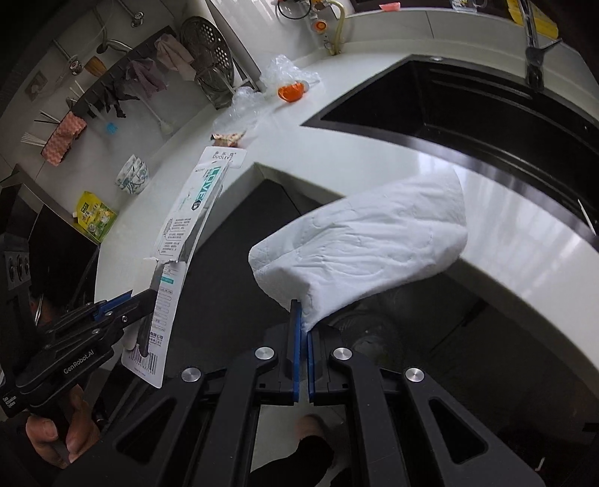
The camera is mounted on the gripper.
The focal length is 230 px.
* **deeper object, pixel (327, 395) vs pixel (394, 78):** pixel (394, 78)
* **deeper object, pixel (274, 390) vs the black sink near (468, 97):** the black sink near (468, 97)
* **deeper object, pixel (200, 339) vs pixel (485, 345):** pixel (200, 339)
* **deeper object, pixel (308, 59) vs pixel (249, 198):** pixel (308, 59)
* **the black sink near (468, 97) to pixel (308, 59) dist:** 0.51 meters
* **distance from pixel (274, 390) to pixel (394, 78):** 0.56 meters
